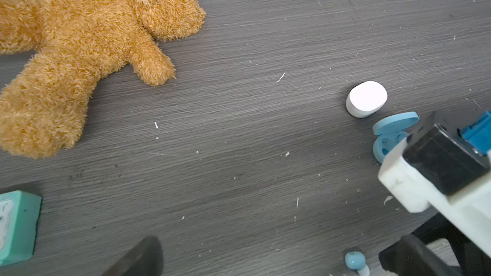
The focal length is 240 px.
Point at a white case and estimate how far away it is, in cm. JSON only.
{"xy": [366, 98], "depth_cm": 34.1}
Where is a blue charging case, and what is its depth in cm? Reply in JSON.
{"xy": [392, 135], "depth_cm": 32.7}
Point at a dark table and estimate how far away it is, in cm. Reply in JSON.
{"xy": [258, 168], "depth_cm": 30.8}
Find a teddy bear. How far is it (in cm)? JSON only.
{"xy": [81, 28], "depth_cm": 29.4}
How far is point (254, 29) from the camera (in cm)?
42.6
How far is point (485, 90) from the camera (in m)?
0.401
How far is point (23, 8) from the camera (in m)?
0.266
